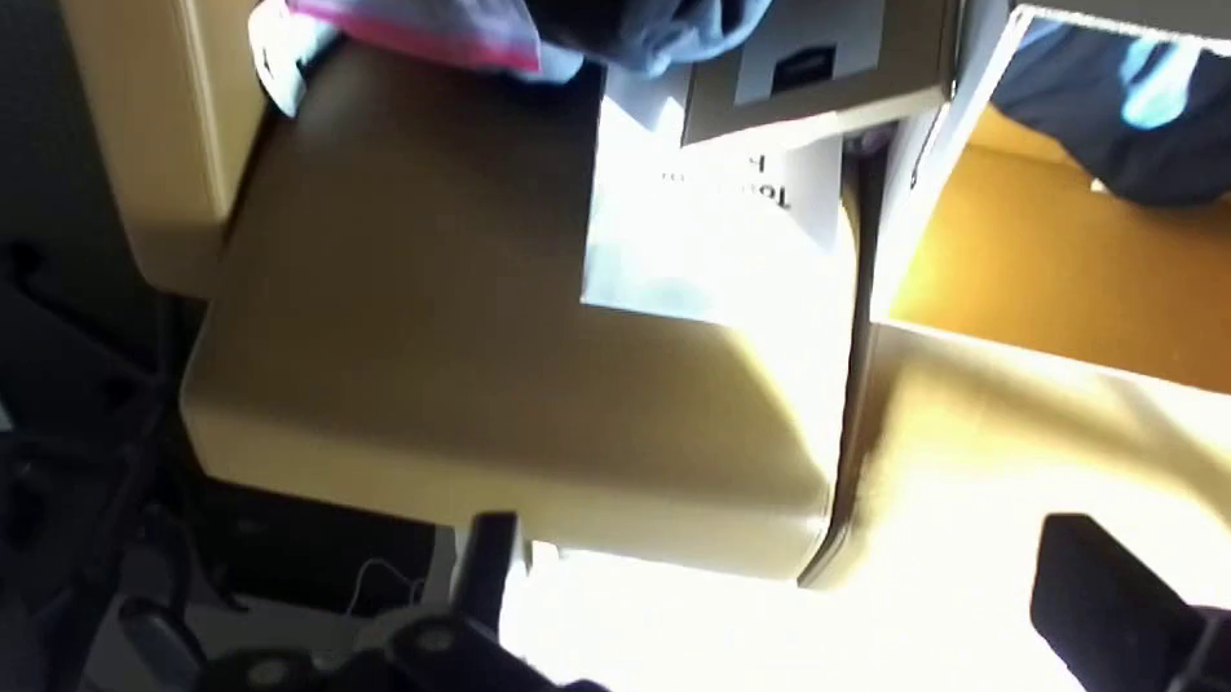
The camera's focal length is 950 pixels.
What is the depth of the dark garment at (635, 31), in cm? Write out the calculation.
Actual span ≈ 16.4 cm
Edges: (539, 31), (751, 31)
Span in pixels = 751 - 539 = 212 px
Depth = focal length × actual span / span in pixels = 950 × 16.4 / 212 = 73.5 cm
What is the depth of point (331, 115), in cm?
90.0
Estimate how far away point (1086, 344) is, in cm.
84.8
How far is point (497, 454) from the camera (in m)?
0.798
